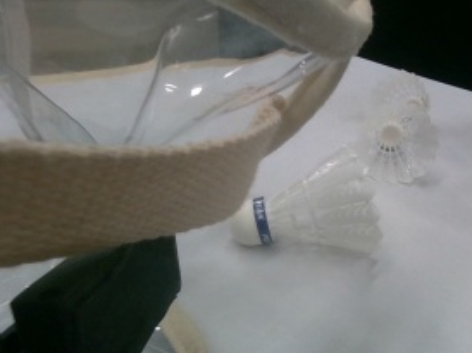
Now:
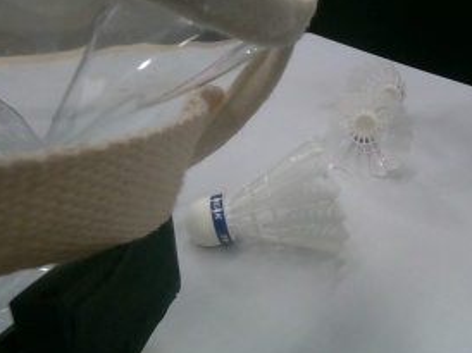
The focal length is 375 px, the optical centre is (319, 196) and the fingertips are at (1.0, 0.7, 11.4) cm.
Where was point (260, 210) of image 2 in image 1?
[299, 212]
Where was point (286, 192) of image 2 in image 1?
[324, 194]
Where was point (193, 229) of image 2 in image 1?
[237, 229]
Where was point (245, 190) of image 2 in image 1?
[285, 193]
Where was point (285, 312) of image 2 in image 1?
[322, 306]
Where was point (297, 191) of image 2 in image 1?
[334, 194]
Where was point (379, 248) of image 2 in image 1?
[409, 249]
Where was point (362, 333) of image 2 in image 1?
[395, 326]
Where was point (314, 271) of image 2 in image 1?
[348, 269]
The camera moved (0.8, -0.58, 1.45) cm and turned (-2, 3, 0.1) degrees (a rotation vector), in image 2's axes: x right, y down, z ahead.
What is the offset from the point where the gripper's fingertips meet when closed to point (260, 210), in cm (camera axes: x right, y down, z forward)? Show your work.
Same point in image 1: (299, 212)
Lens distortion: small
Without the rotation = (299, 212) rotated by (2, -3, -0.1) degrees = (279, 199)
Parallax in x = 279 - 260 = 19 px
Pixels from centre = 279 - 319 = -40 px
Depth = (focal length * move right - pixels from centre * move ahead) / parallax = (375 * 0.8 - (-40) * 1.45) / 19 = (300 - (-58)) / 19 = 358 / 19 = 18.8 cm
Right of the camera = (x - centre x) * depth / focal length = (260 - 319) * 18.8 / 375 = -3.0 cm
Down from the camera = (y - centre y) * depth / focal length = (210 - 196) * 18.8 / 375 = 0.7 cm
Offset = (right, down, depth) - fingertips = (-3.0, 0.7, 18.8) - (1.0, 0.7, 11.4) = (-4.0, 0.0, 7.4) cm
Would closing now pinch that exact spot? no
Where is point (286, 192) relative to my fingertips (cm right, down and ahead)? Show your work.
Same point in image 1: (324, 194)
Lens distortion: small
Without the rotation = (324, 194) rotated by (2, -3, -0.1) degrees = (304, 181)
Parallax in x = 304 - 286 = 18 px
Pixels from centre = 304 - 319 = -15 px
Depth = (focal length * move right - pixels from centre * move ahead) / parallax = (375 * 0.8 - (-15) * 1.45) / 18 = (300 - (-21.75)) / 18 = 321.75 / 18 = 17.9 cm
Right of the camera = (x - centre x) * depth / focal length = (286 - 319) * 17.9 / 375 = -1.6 cm
Down from the camera = (y - centre y) * depth / focal length = (192 - 196) * 17.9 / 375 = -0.2 cm
Offset = (right, down, depth) - fingertips = (-1.6, -0.2, 17.9) - (1.0, 0.7, 11.4) = (-2.6, -0.9, 6.5) cm
Would closing now pinch that exact spot? no
